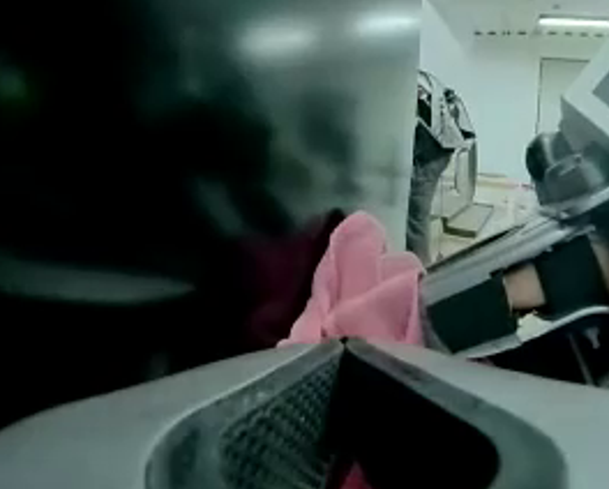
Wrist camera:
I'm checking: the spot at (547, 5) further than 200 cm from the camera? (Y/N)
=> Y
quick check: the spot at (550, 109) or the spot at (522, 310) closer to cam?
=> spot at (522, 310)
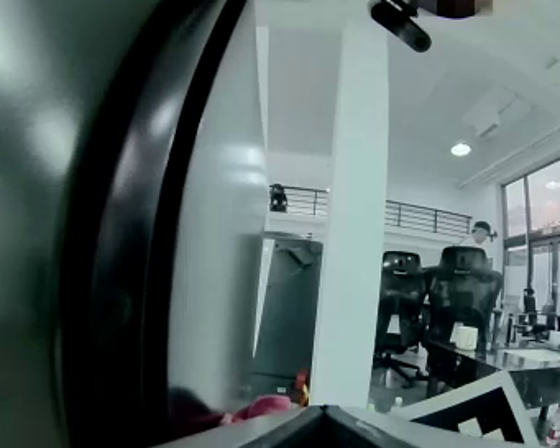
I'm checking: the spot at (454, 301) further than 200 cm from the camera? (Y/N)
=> N
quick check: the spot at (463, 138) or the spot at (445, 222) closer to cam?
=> spot at (463, 138)
